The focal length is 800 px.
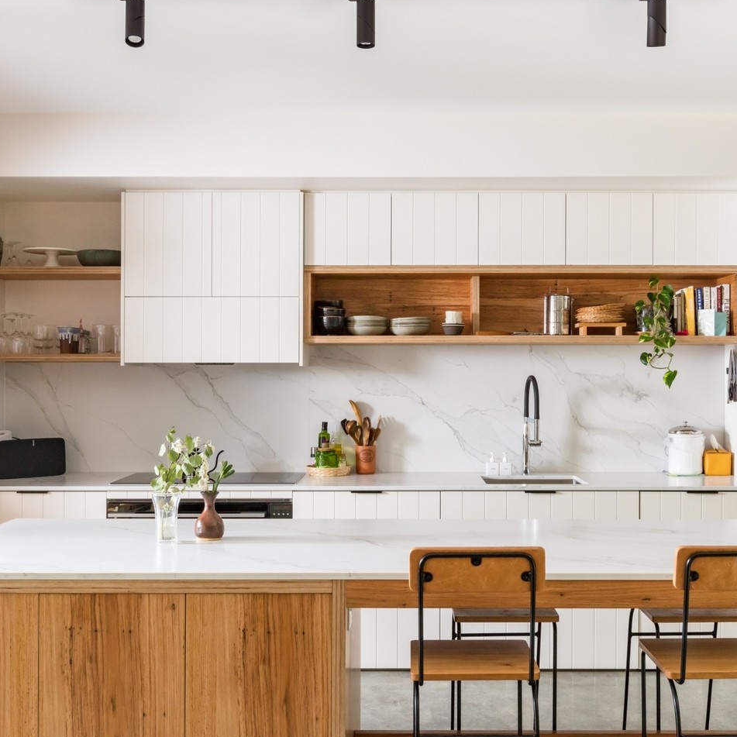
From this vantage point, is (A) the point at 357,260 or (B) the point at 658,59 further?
(A) the point at 357,260

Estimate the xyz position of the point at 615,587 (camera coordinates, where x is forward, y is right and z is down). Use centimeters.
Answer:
(219, 68, 60)

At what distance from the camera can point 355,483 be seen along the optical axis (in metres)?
4.03

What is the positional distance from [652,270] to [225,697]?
9.77 ft

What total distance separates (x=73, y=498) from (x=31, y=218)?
163 cm

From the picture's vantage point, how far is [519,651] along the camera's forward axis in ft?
7.69

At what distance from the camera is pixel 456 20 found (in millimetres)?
2804

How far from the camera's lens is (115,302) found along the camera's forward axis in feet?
14.8

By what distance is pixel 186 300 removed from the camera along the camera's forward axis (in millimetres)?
4101

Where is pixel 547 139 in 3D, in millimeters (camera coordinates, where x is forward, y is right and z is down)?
(3853, 867, -1107)

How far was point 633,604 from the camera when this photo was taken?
2.20m

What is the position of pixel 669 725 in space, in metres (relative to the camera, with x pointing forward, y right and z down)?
(3.27, 1.24, 1.47)

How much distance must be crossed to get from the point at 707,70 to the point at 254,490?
9.09 ft

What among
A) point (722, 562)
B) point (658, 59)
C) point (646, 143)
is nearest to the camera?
point (722, 562)

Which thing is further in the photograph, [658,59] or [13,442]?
[13,442]

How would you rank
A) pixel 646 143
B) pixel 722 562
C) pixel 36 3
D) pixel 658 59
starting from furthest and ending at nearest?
pixel 646 143 > pixel 658 59 > pixel 36 3 > pixel 722 562

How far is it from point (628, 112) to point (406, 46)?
4.44 ft

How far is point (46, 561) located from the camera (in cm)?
230

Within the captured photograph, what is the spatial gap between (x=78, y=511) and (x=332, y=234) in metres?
1.89

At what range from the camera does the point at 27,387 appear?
14.8 ft

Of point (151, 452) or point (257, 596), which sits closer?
point (257, 596)

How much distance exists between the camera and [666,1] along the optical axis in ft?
8.72

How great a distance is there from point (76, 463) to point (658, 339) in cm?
323
